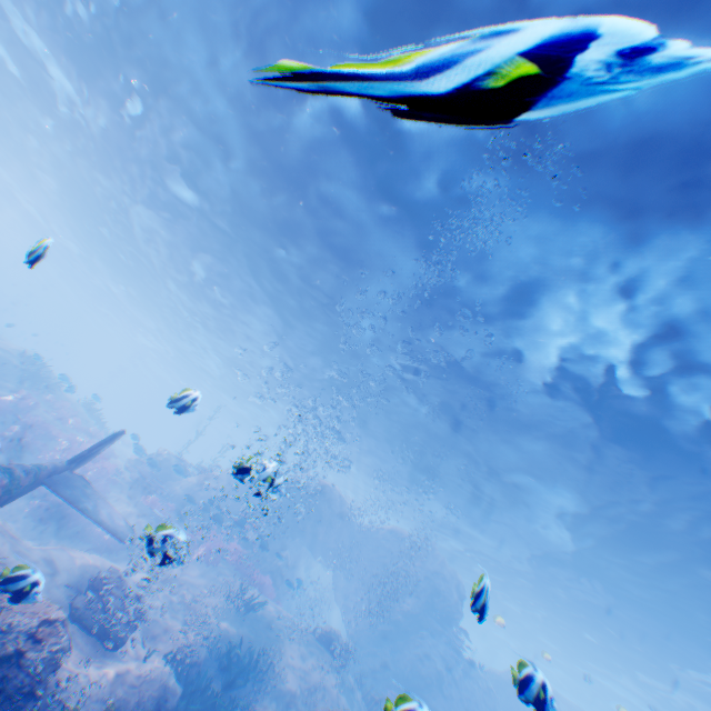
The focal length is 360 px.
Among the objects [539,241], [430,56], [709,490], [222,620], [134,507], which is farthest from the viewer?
[134,507]

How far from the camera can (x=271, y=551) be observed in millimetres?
21312

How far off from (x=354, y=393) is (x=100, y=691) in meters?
16.6

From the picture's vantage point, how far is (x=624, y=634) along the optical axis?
2228cm

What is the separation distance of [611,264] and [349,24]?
26.8 ft

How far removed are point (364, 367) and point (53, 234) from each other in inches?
1731

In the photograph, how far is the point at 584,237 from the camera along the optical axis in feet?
26.9

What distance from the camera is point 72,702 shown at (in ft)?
17.8

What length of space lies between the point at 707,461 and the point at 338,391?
55.5 feet

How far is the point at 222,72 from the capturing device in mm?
11102

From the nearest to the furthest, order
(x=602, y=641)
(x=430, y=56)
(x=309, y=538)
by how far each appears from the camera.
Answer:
(x=430, y=56)
(x=309, y=538)
(x=602, y=641)

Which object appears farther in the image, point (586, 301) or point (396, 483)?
point (396, 483)

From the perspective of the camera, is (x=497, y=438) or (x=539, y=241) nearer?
(x=539, y=241)

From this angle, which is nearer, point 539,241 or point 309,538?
point 539,241

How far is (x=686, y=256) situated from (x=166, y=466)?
956 inches

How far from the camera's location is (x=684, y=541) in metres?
13.2

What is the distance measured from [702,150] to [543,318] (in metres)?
4.85

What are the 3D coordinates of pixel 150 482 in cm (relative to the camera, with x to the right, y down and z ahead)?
(-1102, 684, 1911)

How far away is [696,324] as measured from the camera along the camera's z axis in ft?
26.5

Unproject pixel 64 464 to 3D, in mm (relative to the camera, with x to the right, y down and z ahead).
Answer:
(-7080, 2667, 8664)

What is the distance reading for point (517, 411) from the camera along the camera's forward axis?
13812 mm

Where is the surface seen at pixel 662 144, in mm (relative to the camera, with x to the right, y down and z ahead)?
(5546, -3801, 6418)

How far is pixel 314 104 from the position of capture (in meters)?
9.98
